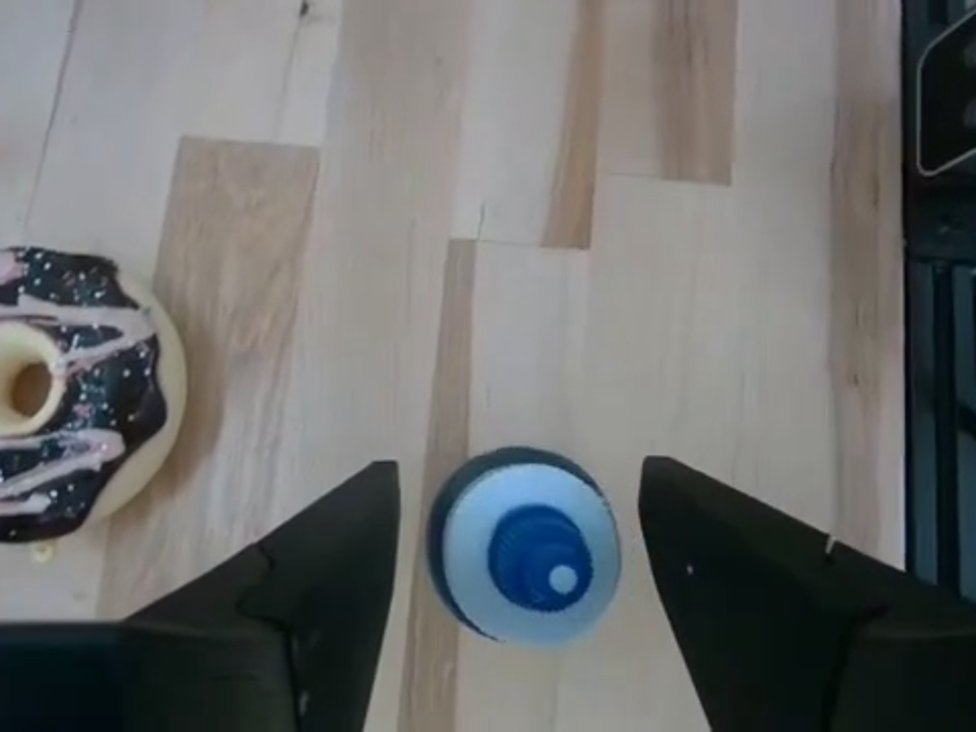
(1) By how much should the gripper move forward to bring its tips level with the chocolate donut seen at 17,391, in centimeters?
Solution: 6.7cm
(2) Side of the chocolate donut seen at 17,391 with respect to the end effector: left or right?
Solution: left
